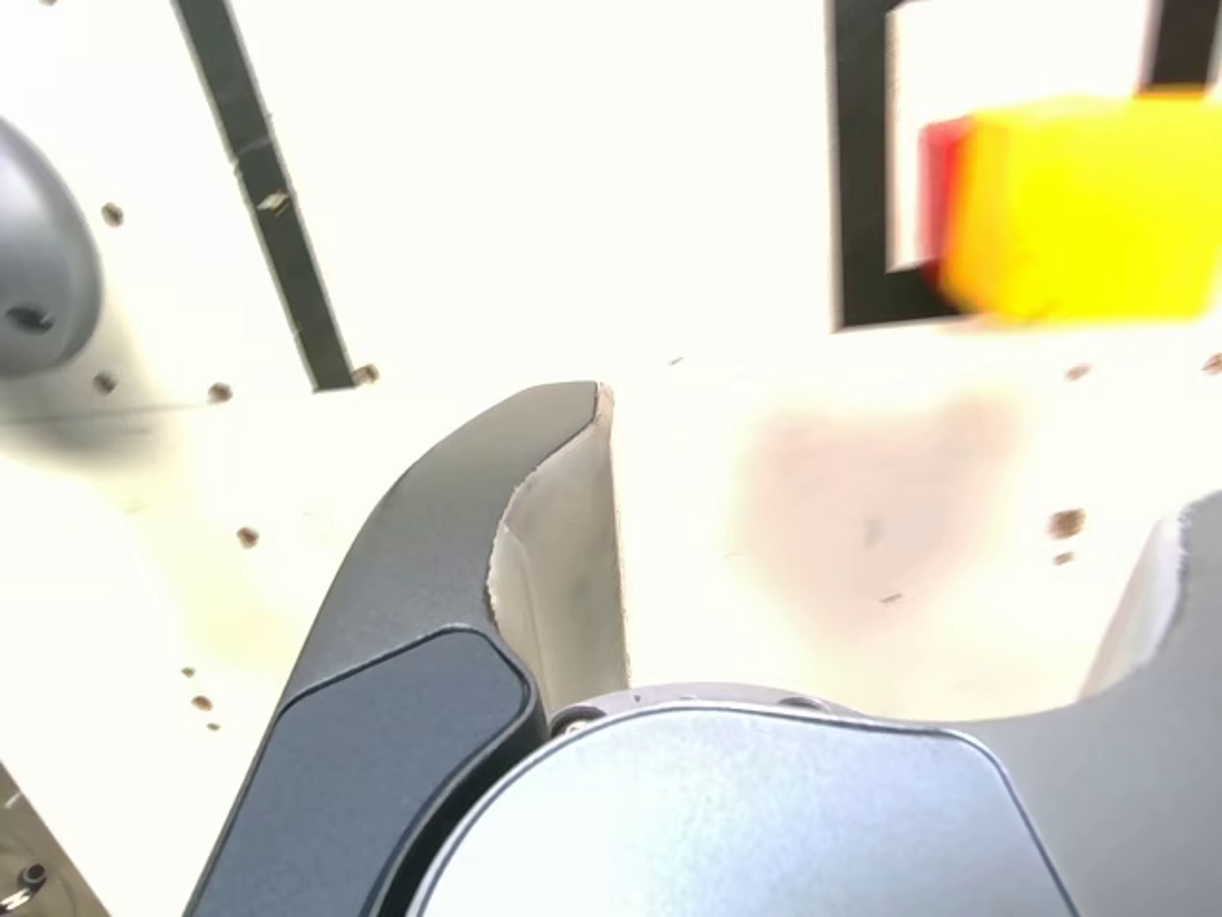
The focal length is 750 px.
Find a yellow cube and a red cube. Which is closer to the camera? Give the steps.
Yellow cube: pixel (1089, 207), depth: about 14.0 cm
Red cube: pixel (944, 188), depth: about 20.3 cm
Comparison: 14.0 < 20.3
Closer: yellow cube
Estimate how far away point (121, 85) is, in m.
0.239
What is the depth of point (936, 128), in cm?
20.7
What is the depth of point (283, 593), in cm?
33.0
